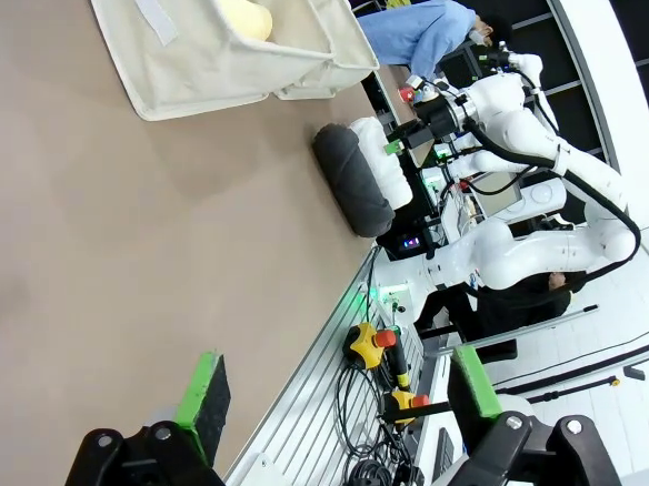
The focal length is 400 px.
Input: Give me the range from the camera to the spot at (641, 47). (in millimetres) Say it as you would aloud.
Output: two thousand seven hundred sixty millimetres
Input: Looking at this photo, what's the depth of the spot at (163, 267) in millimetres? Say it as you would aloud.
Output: three hundred forty-five millimetres
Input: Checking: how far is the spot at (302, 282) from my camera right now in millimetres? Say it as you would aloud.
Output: five hundred thirty-seven millimetres
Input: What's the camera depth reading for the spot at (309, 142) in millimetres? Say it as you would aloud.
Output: six hundred eighty-nine millimetres
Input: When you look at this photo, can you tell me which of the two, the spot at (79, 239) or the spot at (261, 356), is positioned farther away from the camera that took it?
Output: the spot at (261, 356)
